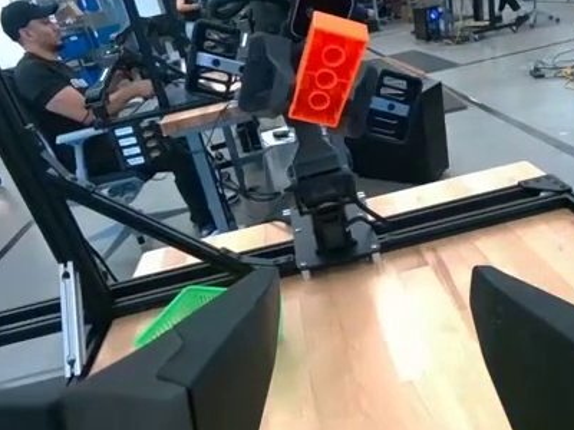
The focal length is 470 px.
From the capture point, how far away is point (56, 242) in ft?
2.159

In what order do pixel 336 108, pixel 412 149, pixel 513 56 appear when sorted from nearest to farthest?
pixel 336 108
pixel 412 149
pixel 513 56

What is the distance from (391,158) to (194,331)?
2.601 m

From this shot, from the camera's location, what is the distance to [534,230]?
25.08 inches

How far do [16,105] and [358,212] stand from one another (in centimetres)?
46.9

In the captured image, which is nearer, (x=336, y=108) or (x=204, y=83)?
(x=336, y=108)

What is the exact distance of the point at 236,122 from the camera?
183.3cm

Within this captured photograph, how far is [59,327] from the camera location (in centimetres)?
71.4

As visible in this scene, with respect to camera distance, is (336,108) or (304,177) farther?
(304,177)

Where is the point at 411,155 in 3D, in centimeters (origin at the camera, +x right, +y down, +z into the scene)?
(68.7, -32.9, 248.8)

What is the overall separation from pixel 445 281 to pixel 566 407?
55.4cm

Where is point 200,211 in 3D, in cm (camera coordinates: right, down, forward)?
(-37.7, -1.8, 210.7)

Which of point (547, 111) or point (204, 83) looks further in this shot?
point (547, 111)

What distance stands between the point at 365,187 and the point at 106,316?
2096 mm

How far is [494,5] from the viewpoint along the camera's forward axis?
5.250 m

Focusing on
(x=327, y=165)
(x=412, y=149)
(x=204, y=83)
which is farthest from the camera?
(x=412, y=149)

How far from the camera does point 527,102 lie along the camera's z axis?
3428 millimetres

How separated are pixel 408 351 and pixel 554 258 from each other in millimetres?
247

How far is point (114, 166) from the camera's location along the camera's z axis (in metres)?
1.994

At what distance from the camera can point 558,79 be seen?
374.7 cm

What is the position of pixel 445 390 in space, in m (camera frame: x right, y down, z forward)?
(0.158, 0.175, 0.448)

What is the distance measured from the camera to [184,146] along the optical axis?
1.948m

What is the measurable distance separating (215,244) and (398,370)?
43.3 centimetres
